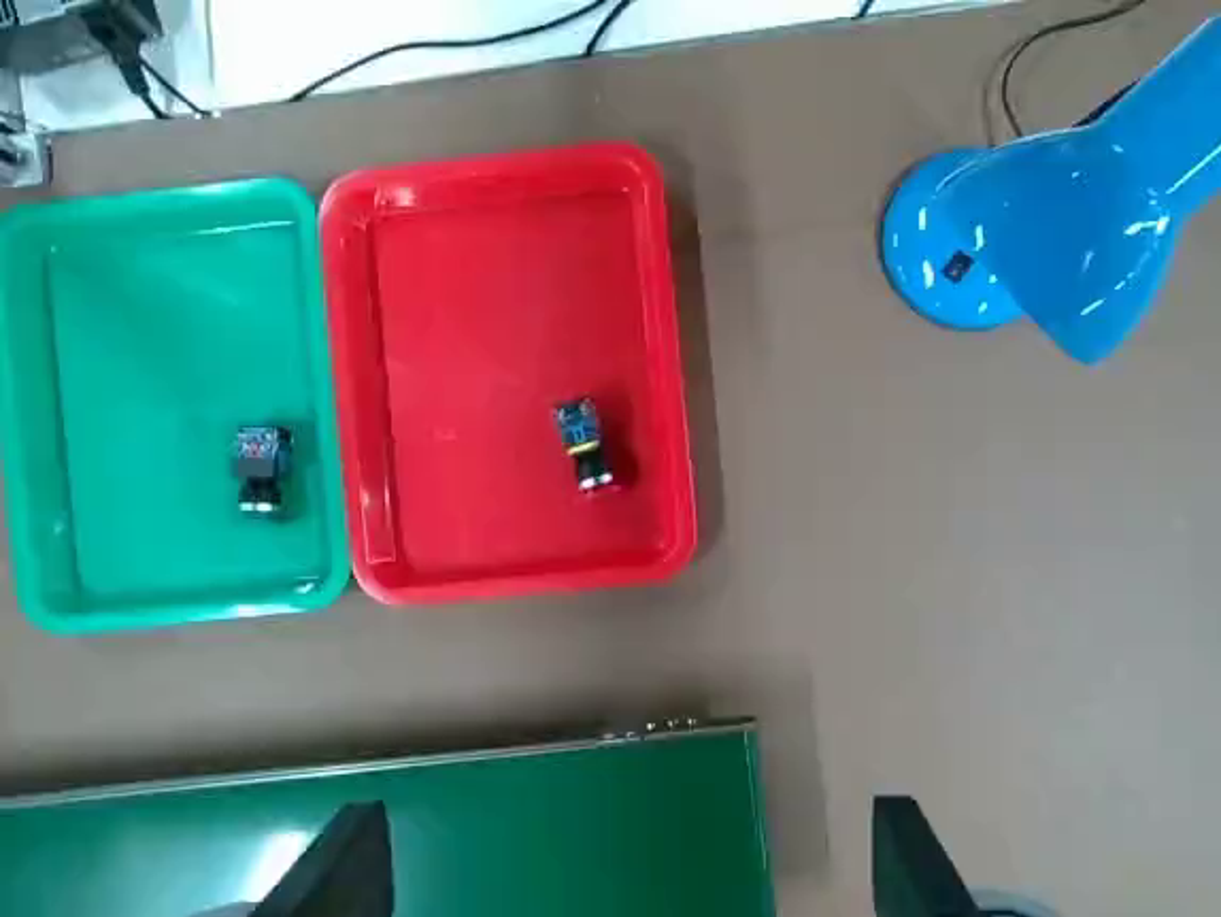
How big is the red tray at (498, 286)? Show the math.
Physical span ≈ 32.6 cm
Opposite edges: (487, 157), (529, 589)
Span in the image = sqrt((529 - 487)^2 + (589 - 157)^2) = 434 px
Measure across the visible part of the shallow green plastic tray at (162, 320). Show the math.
Physical span ≈ 32.9 cm
Opposite edges: (145, 193), (185, 621)
Span in the image = sqrt((185 - 145)^2 + (621 - 193)^2) = 430 px
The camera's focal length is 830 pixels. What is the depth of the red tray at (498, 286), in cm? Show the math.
Distance = focal length * physical span / span in the image = 830 * 32.6 / 434 = 62.3 cm
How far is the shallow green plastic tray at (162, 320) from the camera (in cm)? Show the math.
Distance = focal length * physical span / span in the image = 830 * 32.9 / 430 = 63.5 cm
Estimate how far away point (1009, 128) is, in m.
0.637
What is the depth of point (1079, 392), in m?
0.637
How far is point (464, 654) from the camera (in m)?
0.651
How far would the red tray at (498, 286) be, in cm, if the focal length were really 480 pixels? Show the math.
Distance = focal length * physical span / span in the image = 480 * 32.6 / 434 = 36.1 cm
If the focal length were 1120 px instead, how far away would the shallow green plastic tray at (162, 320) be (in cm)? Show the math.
Distance = focal length * physical span / span in the image = 1120 * 32.9 / 430 = 85.7 cm
